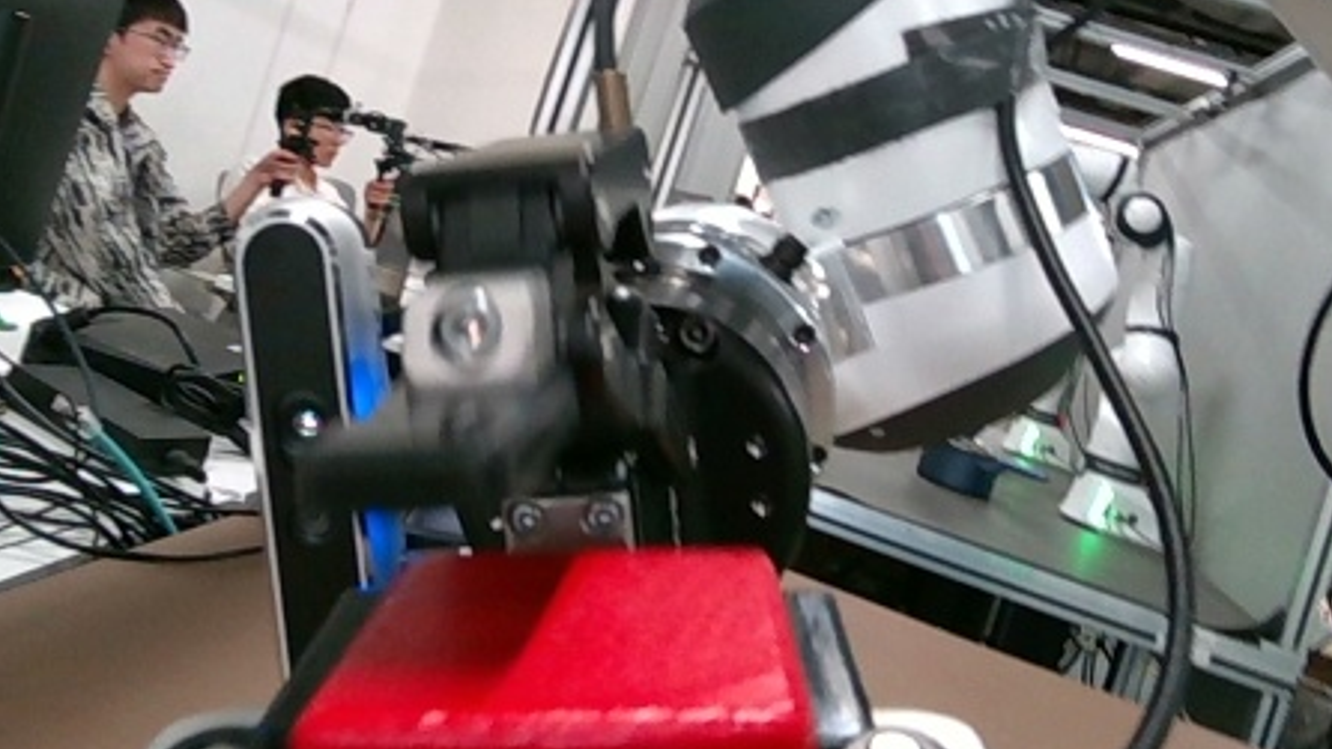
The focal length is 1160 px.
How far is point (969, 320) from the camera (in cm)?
33.8
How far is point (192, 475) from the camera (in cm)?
98.0
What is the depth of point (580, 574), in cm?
13.8
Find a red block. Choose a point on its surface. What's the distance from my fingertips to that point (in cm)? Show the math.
Where the fingertips would meet: pixel (587, 650), depth: about 16.4 cm
Red block: pixel (548, 735), depth: about 10.2 cm
Forward = object depth - fingertip depth = 10.2 - 16.4 = -6.2 cm
Right of the fingertips: about 0.0 cm
Down from the fingertips: about -1.6 cm
Straight-line distance = sqrt(forward^2 + right^2 + down^2) = sqrt((-6.2)^2 + 0.0^2 + (-1.6)^2) = 6.4 cm
